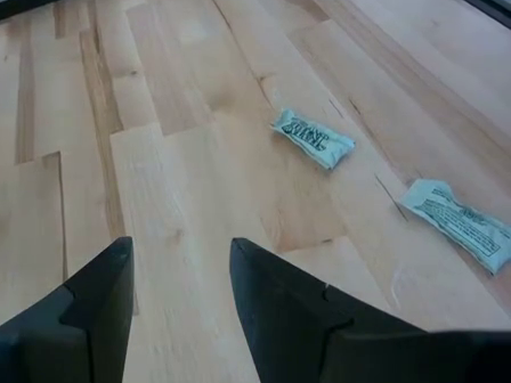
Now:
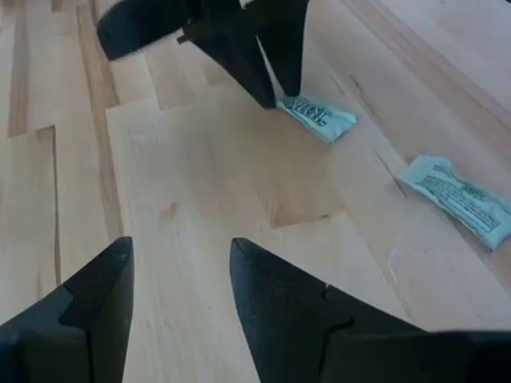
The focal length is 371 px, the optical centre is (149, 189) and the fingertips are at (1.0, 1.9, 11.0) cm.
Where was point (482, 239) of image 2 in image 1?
[483, 263]
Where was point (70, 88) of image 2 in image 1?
[74, 114]
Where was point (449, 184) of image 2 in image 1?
[448, 208]
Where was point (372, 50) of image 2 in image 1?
[369, 73]
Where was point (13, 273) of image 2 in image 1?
[22, 301]
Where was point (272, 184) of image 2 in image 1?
[274, 209]
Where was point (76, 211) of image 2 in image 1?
[83, 239]
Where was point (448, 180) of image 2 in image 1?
[447, 204]
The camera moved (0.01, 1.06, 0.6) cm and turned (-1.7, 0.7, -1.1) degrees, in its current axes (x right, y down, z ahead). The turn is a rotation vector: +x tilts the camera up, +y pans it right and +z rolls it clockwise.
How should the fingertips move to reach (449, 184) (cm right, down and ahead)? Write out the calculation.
In image 1: (448, 208)
Lens distortion: small, but the parallax is too slight for a reliable depth
Depth by eye ≈ 19.8 cm
Right of the camera ≈ 16.3 cm
Down from the camera ≈ -0.3 cm
From the fingertips = (right, down, depth) − fingertips = (16.3, -0.3, 19.8) − (1.0, 1.9, 11.0) = (15.3, -2.2, 8.8) cm
Between the fingers? no
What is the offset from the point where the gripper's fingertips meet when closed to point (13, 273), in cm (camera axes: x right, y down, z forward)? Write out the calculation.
In image 1: (22, 301)
Lens distortion: small
Without the rotation = (22, 301) rotated by (1.7, -0.7, 1.1) degrees = (16, 287)
Shift in y = 287 − 273 = 14 px
Pixels from centre = 287 − 189 = 98 px
Depth = (focal length × move down − pixels from centre × move ahead) ÷ shift = (371 × 1.06 − 98 × 0.6) ÷ 14 = (393.26 − 58.8) ÷ 14 = 334.46 ÷ 14 = 23.9 cm
Right of the camera = (x − centre x) × depth ÷ focal length = (13 − 149) × 23.9 ÷ 371 = -8.8 cm
Down from the camera = (y − centre y) × depth ÷ focal length = (273 − 189) × 23.9 ÷ 371 = 5.4 cm
From the fingertips = (right, down, depth) − fingertips = (-8.8, 5.4, 23.9) − (1.0, 1.9, 11.0) = (-9.8, 3.5, 12.9) cm
Between the fingers? no
